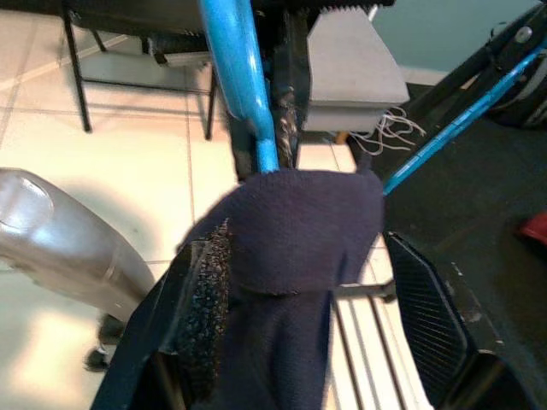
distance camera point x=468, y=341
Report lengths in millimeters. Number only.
71

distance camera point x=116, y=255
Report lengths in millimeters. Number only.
415

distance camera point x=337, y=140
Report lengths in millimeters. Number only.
1307

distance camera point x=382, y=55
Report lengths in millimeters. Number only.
1084

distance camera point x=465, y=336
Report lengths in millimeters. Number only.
72

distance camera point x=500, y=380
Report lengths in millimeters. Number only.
67

